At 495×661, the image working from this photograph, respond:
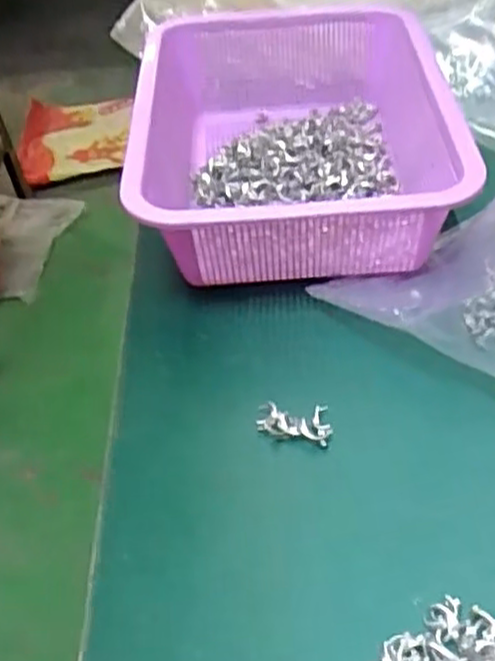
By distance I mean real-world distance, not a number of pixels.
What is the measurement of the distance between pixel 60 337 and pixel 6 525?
39.9cm

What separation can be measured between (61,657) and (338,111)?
868 mm

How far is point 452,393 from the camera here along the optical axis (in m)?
0.418

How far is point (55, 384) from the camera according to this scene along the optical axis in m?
1.457

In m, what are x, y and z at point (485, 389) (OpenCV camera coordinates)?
(0.135, 0.033, 0.418)

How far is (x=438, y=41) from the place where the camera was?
67.6 cm

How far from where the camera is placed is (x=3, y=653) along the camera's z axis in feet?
3.606

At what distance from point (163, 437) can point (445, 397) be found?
0.535ft

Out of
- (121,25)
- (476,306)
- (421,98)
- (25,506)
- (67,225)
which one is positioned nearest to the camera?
(476,306)

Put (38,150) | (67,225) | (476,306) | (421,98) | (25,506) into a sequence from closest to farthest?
(476,306), (421,98), (25,506), (67,225), (38,150)

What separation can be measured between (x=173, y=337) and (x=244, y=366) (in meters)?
0.055

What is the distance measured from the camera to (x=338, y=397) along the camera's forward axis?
0.430 meters

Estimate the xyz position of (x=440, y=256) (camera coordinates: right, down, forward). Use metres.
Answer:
(0.129, -0.049, 0.499)

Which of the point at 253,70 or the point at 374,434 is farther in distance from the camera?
the point at 253,70

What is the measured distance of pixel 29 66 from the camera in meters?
2.143

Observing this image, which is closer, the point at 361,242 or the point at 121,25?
the point at 361,242

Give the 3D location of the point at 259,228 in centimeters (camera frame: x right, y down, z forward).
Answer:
(0.8, -6.7, 50.3)

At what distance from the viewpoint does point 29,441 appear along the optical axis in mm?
1393

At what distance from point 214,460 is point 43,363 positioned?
1133 mm

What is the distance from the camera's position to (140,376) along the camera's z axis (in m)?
0.466

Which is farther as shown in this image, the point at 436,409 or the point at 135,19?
the point at 135,19

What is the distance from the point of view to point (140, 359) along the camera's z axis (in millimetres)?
476

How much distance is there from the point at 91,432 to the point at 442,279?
3.358 feet
